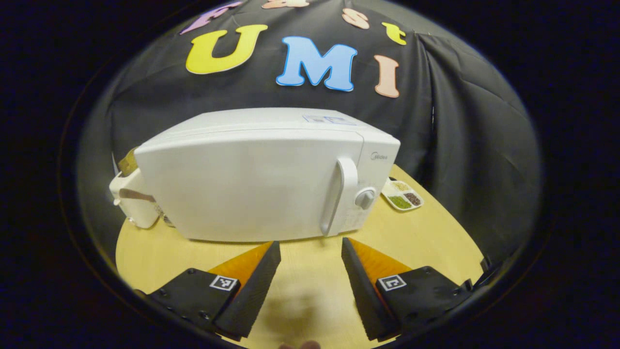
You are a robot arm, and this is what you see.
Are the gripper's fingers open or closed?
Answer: The gripper is open, with a gap between its two fingers.
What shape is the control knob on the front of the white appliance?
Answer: The knob is round.
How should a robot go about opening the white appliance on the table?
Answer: It should grip the vertical handle on the front and pull the door gently outward.
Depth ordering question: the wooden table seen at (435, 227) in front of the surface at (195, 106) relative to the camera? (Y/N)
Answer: Y
